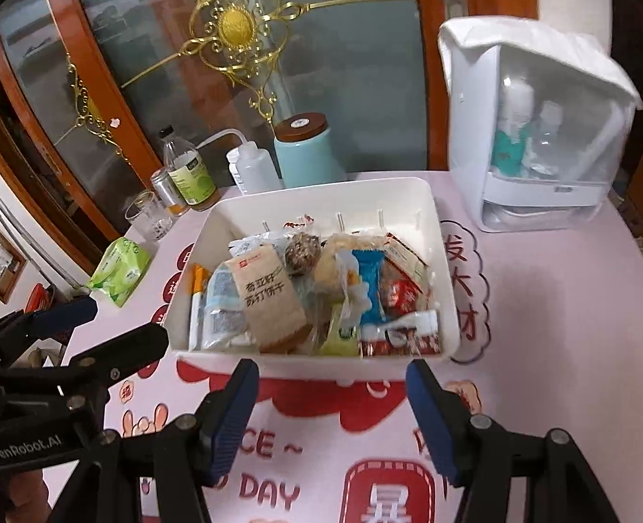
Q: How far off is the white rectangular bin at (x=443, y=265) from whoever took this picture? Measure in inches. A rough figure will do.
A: ~11 in
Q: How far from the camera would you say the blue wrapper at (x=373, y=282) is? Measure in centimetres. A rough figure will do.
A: ~27 cm
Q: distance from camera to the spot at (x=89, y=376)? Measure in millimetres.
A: ~73 mm
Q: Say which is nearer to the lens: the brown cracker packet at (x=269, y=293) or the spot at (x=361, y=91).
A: The brown cracker packet at (x=269, y=293)
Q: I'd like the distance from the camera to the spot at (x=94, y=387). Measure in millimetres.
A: ~72 mm
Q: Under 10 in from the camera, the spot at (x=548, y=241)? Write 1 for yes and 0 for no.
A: 0
